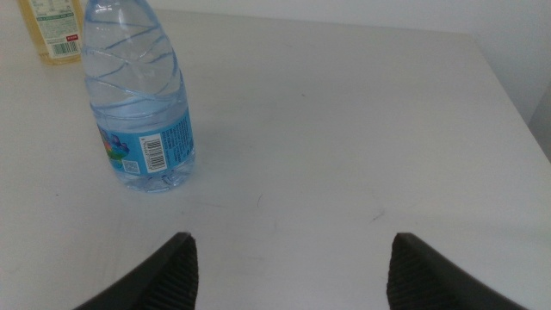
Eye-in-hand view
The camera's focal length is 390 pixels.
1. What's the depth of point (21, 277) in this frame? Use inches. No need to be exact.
about 9 inches
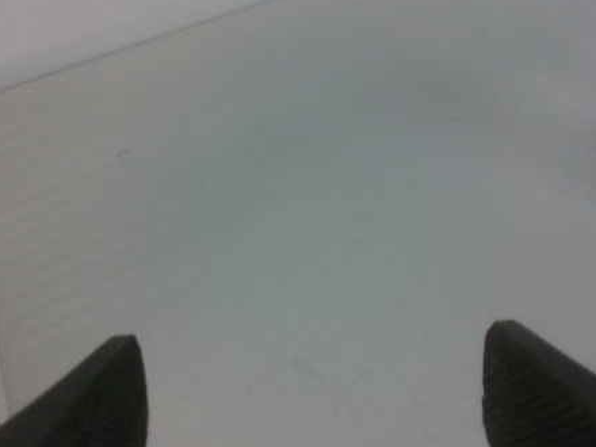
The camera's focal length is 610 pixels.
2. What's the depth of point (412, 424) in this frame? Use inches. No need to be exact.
about 15 inches
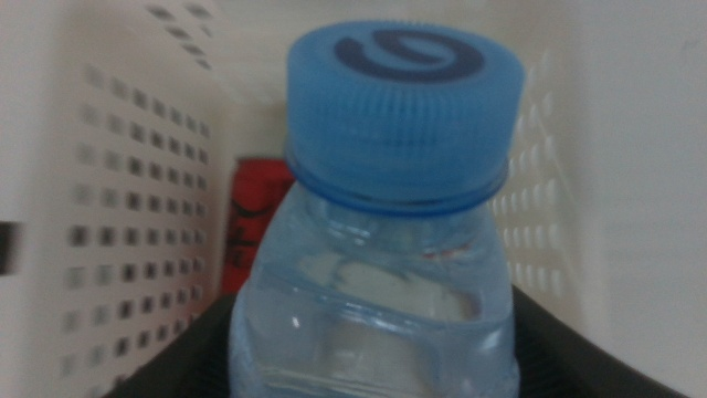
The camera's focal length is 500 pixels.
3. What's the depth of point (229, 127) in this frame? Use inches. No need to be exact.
about 12 inches
